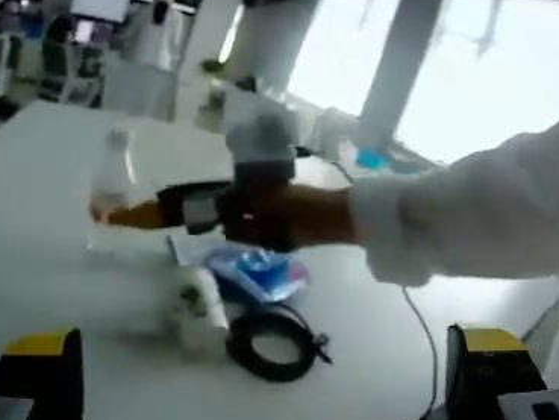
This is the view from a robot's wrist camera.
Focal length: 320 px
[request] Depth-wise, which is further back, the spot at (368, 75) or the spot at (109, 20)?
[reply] The spot at (368, 75)
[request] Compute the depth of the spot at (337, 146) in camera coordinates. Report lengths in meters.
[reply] 1.99 meters
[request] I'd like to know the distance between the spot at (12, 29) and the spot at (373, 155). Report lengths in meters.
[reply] 3.52 meters
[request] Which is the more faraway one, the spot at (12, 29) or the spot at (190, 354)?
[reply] The spot at (12, 29)
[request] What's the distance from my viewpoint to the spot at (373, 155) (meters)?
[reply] 2.03 meters
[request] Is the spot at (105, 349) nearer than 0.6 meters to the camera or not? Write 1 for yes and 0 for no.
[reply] 1
